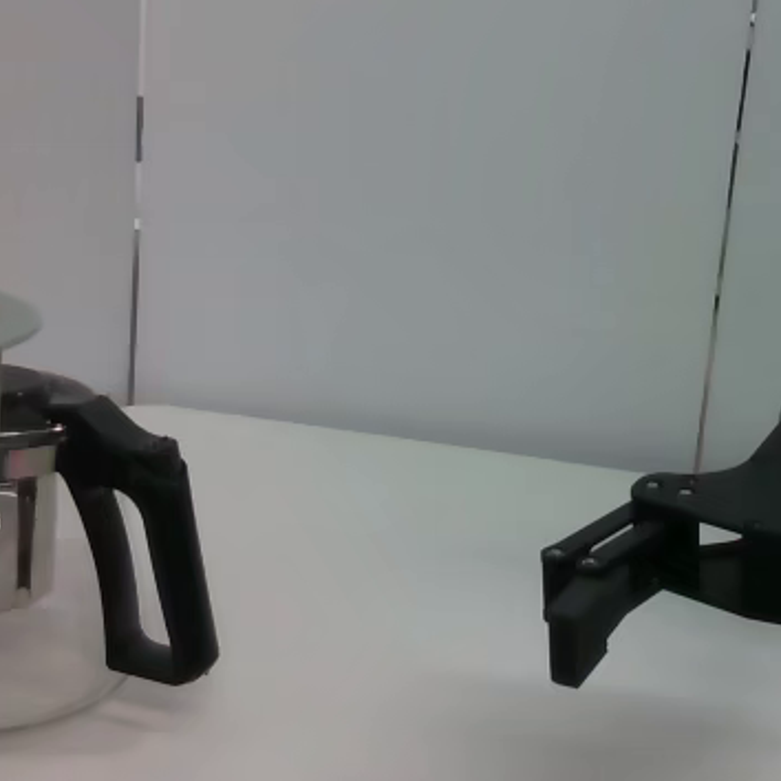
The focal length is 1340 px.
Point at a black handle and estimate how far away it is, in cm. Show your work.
Location: (109, 457)
Edge pixels: (104, 397), (176, 683)
Span in pixels = √((176 - 104)² + (683 - 397)²) = 295 px
True span ≈ 10.9 cm
Depth = focal length × true span / span in pixels = 1340 × 10.9 / 295 = 49.5 cm
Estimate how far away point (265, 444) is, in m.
0.850
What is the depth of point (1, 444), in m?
0.482
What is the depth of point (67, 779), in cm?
46.7
